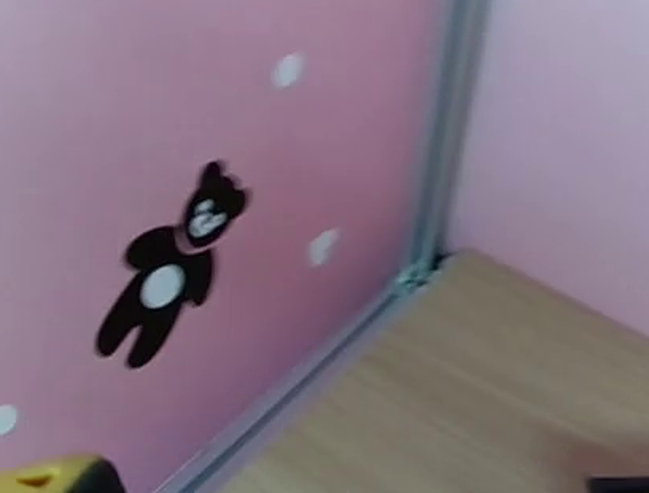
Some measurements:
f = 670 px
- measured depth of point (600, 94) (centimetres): 51.4
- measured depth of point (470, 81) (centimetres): 58.1
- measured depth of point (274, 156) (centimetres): 45.1
